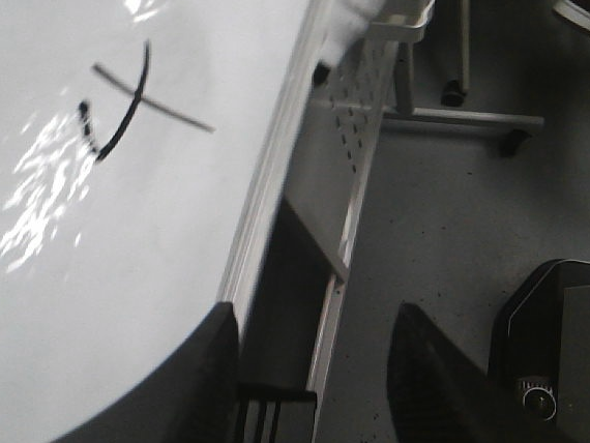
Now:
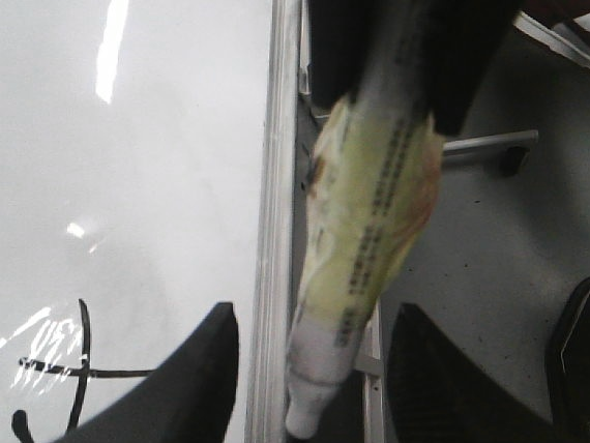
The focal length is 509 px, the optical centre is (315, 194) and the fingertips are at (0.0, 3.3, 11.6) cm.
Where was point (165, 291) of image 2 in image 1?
[211, 63]
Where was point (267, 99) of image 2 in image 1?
out of view
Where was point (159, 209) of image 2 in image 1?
out of view
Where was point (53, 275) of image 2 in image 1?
[129, 10]
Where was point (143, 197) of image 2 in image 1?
out of view
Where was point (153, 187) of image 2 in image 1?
out of view
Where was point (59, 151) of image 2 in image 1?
out of view
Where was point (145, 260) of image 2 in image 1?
[202, 33]
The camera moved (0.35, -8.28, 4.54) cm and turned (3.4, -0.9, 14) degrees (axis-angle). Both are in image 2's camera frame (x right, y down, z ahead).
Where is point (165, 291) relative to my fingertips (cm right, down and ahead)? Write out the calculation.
Same point in image 1: (211, 63)
Lens distortion: small
With the camera's turn undone = (211, 63) rotated by (-3.4, 0.9, -14) degrees = (196, 122)
Shift in y = 122 − 291 = -169 px
Pixels from centre = 122 − 194 = -72 px
Depth = (focal length × move down − pixels from centre × move ahead) ÷ shift = (509 × (-8.28) − (-72) × 4.54) ÷ (-169) = (-4214.52 − (-326.88)) ÷ (-169) = -3887.64 ÷ (-169) = 23.0 cm
Right of the camera = (x − centre x) × depth ÷ focal length = (165 − 315) × 23.0 ÷ 509 = -6.8 cm
Down from the camera = (y − centre y) × depth ÷ focal length = (291 − 194) × 23.0 ÷ 509 = 4.4 cm
From the fingertips = (right, down, depth) − fingertips = (-6.8, 4.4, 23.0) − (0.0, 3.3, 11.6) = (-6.8, 1.1, 11.4) cm
Would closing now pinch that exact spot? no
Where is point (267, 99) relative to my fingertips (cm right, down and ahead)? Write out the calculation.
Same point in image 1: out of view, so can't triangulate
Estimated depth ≈ 30.2 cm
Right of the camera = (x − centre x) × depth ÷ focal length = (267 − 315) × 30.2 ÷ 509 = -2.8 cm
Down from the camera = (y − centre y) × depth ÷ focal length = (99 − 194) × 30.2 ÷ 509 = -5.6 cm
From the fingertips = (right, down, depth) − fingertips = (-2.8, -5.6, 30.2) − (0.0, 3.3, 11.6) = (-2.8, -8.9, 18.6) cm
Would closing now pinch that exact spot? no
